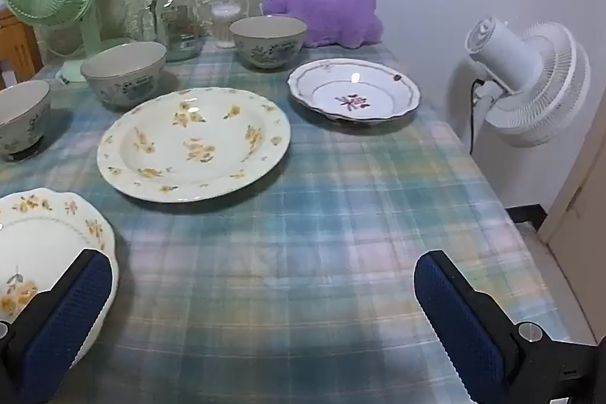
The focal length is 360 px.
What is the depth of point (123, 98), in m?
0.457
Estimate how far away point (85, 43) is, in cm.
61.5
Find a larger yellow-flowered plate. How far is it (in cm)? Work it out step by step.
Pixel: (188, 145)
Endpoints: (97, 162), (290, 127)
Size in the image = √((290 − 97)² + (162 − 127)²) = 196 px
Real size ≈ 20.5 cm
Distance from the camera = focal length × real size / size in the image = 360 × 20.5 / 196 = 37.7 cm
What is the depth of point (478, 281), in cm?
24.9
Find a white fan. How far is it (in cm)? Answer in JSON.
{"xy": [539, 71], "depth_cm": 55.8}
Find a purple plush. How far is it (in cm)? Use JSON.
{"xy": [336, 12], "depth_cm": 62.3}
